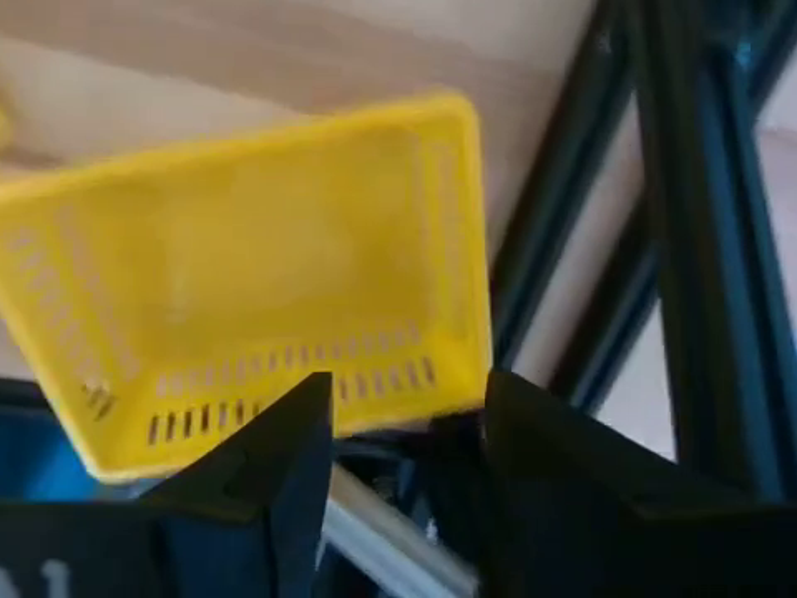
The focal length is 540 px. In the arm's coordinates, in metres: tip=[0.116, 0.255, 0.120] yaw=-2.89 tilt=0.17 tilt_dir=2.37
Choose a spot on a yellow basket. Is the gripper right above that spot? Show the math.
Yellow basket: pixel (253, 299)
Where the gripper would land: (356, 196)
Gap right in the image ≈ -0.043 m
Gap up in the image ≈ -0.036 m
Image right, in the arm's axes = (cos(yaw), sin(yaw)) = (cos(-2.89), sin(-2.89)) = (-0.969, -0.249)
Image up, in the arm's axes = (-sin(yaw), cos(yaw)) = (0.249, -0.969)
Move = gap right × image right + gap up × image up = -0.043 × (-0.969, -0.249) + (-0.036) × (0.249, -0.969) = (0.033, 0.046) m
Goal = tip + move = (0.116, 0.255) + (0.033, 0.046) = (0.149, 0.301) m
Length of the move = √(0.033² + 0.046²) = 0.057 m
Lined up (within 0.02 m)? 0.057 ≥ 0.02, so no
